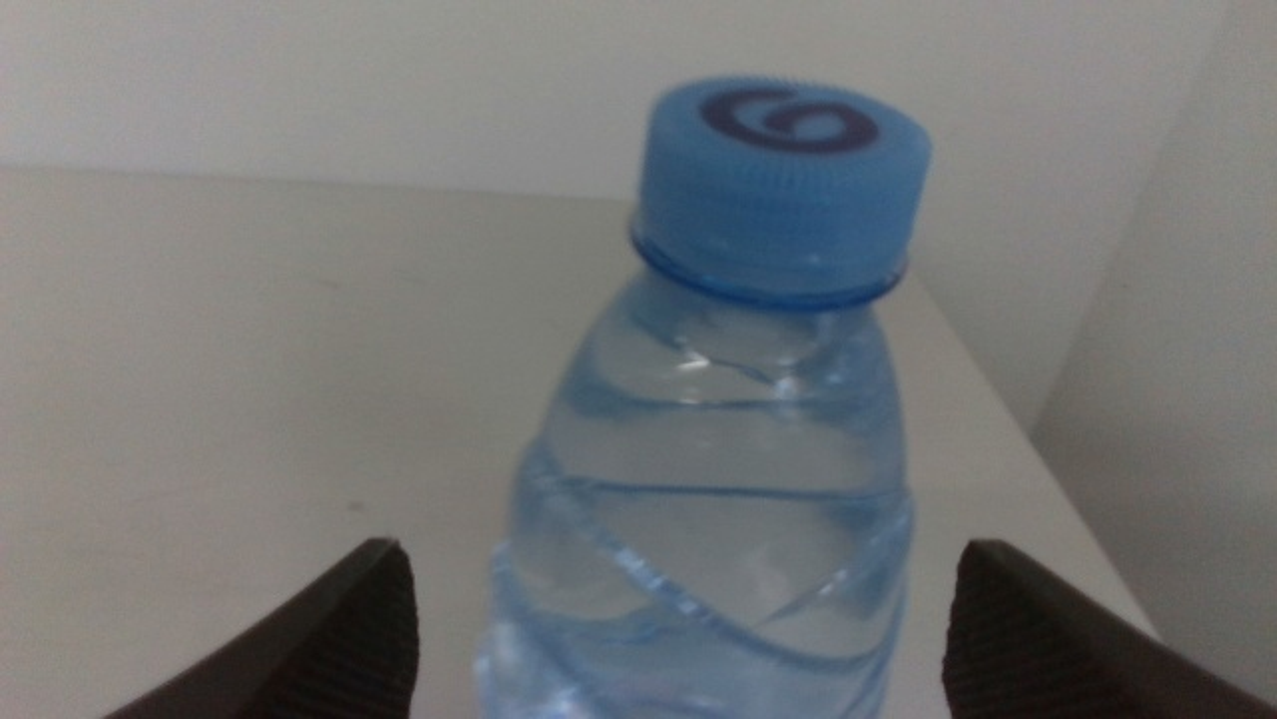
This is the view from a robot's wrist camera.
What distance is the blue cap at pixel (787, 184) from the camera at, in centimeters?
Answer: ~45.1 centimeters
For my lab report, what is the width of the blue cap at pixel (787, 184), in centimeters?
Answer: ~14.7 centimeters
